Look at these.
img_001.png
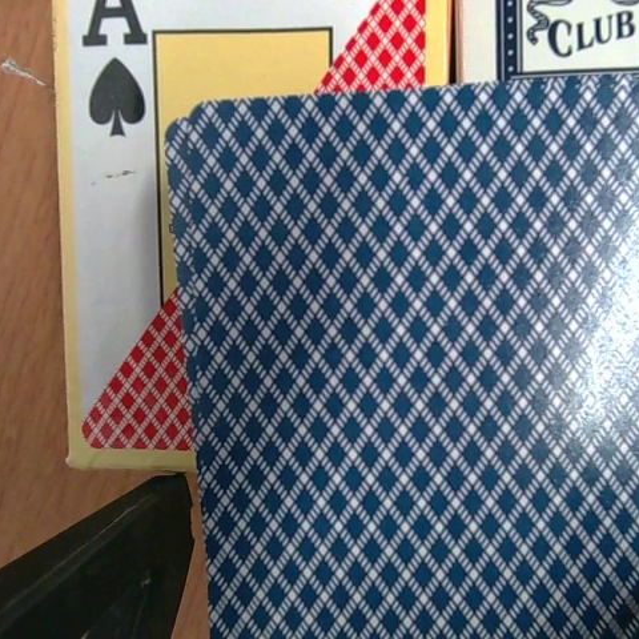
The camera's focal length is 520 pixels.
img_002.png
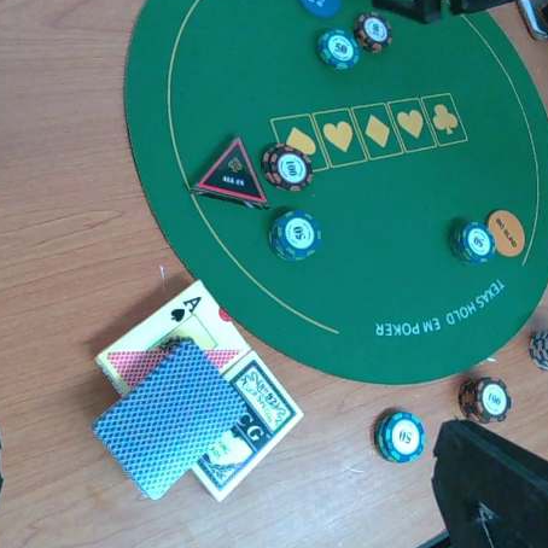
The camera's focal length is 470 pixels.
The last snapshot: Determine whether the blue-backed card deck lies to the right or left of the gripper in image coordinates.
left
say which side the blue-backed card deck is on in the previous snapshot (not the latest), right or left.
right
